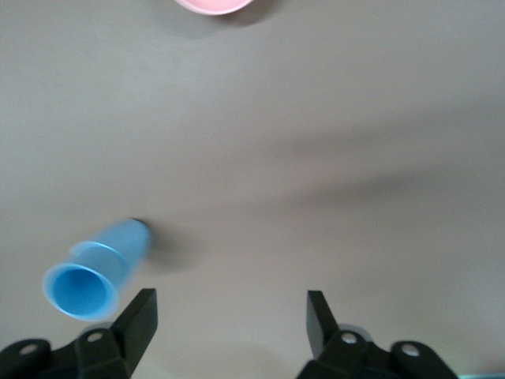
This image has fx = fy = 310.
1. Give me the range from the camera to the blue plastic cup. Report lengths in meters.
0.385 m.
